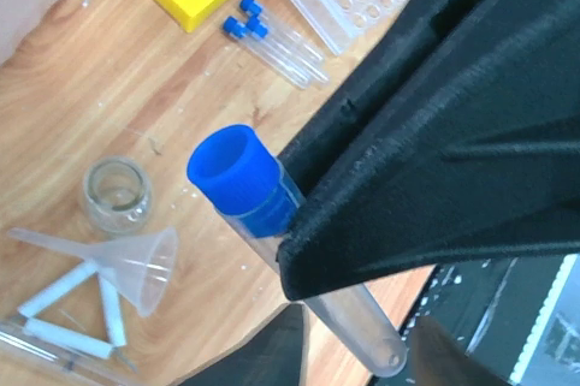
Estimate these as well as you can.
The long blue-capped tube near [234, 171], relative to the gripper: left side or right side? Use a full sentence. To reach the long blue-capped tube near [234, 171], the hand has to go left.
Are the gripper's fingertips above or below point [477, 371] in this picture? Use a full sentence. The gripper's fingertips appear above point [477, 371] in the picture.
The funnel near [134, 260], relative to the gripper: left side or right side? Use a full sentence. To reach the funnel near [134, 260], the hand has to go left.
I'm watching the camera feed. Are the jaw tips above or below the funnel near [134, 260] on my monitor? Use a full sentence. The jaw tips appear below the funnel near [134, 260] in the picture.
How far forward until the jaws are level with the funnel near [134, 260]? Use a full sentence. The fingertips would draw level with the funnel near [134, 260] after a forward move of 5.3 in.
